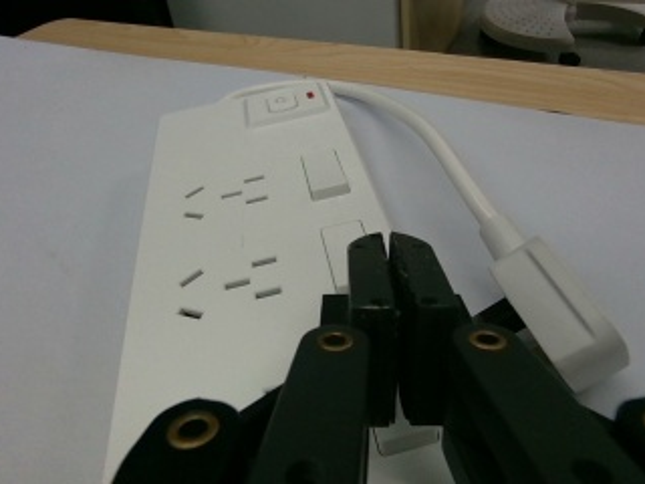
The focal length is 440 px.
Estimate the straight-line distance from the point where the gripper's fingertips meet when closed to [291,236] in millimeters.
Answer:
41

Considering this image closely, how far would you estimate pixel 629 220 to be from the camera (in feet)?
0.519

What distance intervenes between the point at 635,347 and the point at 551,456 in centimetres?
10.5

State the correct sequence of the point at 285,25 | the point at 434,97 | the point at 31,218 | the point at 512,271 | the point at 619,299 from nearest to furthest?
the point at 512,271 → the point at 619,299 → the point at 31,218 → the point at 434,97 → the point at 285,25

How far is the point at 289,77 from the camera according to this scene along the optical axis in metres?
0.280

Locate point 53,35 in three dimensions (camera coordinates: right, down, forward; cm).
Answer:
(-28.3, -21.8, 47.6)

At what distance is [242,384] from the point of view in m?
0.103

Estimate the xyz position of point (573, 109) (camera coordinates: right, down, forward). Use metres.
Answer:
(0.147, -0.078, 0.248)

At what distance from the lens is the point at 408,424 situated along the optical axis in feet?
0.260

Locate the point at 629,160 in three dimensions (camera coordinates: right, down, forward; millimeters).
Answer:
(133, -35, 181)

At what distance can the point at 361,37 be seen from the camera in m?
1.341

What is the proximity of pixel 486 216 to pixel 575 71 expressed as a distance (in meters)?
0.208

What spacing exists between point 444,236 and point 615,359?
0.078m

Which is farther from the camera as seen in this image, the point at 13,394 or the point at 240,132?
the point at 240,132

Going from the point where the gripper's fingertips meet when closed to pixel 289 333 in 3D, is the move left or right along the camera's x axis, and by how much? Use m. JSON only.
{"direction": "left", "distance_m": 0.024}

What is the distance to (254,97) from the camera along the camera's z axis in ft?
0.692

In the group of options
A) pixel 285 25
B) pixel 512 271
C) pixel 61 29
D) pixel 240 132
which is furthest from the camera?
pixel 285 25

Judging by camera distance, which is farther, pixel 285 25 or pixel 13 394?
pixel 285 25

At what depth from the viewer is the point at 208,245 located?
148 millimetres

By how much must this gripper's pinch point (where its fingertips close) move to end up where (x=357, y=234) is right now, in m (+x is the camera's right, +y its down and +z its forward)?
(-0.004, -0.009, 0.028)

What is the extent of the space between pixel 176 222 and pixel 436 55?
25.0cm

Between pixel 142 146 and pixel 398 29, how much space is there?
4.019 feet

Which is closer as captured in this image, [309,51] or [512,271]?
[512,271]

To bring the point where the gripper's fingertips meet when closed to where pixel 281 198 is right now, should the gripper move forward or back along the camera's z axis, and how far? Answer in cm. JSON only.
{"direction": "forward", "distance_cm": 4.6}

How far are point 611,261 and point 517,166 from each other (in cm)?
6.0

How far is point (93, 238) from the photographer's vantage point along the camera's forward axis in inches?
7.84

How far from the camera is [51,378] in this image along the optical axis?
0.151m
